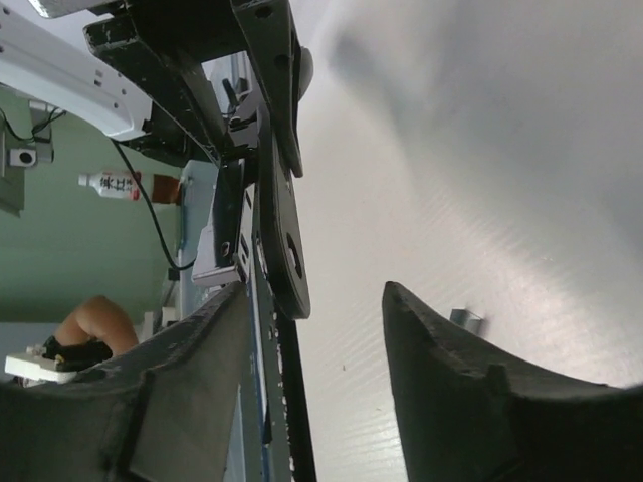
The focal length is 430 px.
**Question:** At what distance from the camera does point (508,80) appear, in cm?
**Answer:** I'd estimate 20.1 cm.

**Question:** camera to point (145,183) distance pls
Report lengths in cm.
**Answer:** It's 106.8 cm away.

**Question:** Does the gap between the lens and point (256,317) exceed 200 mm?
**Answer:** Yes

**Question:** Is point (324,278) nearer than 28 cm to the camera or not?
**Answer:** No

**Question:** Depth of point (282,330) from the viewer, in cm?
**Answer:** 41.4 cm or so.

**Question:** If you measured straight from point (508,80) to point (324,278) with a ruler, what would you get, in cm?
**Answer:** Roughly 20.1 cm.

